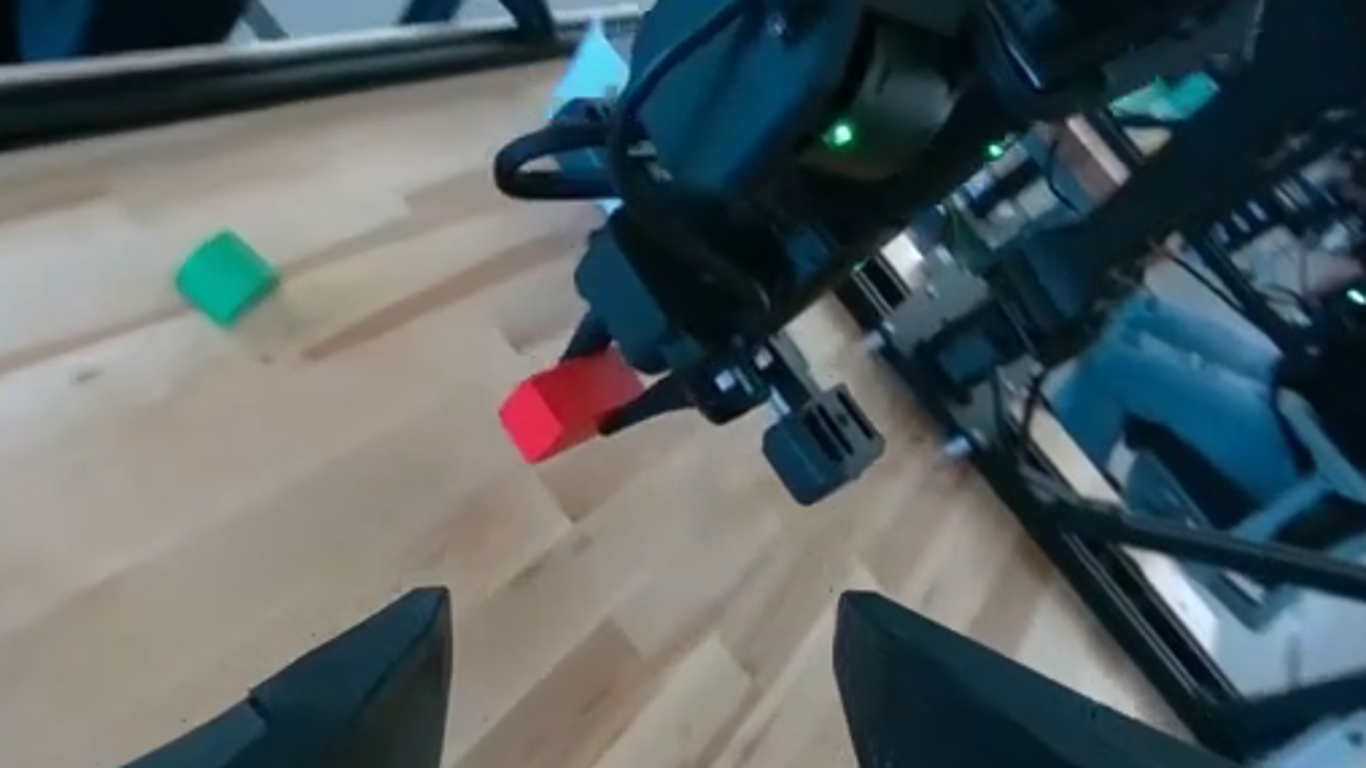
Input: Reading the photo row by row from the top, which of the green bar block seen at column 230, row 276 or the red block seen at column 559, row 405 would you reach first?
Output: The green bar block.
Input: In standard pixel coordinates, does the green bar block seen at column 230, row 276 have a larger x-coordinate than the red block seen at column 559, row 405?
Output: No.
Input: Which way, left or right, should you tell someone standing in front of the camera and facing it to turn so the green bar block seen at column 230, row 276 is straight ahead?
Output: Right.
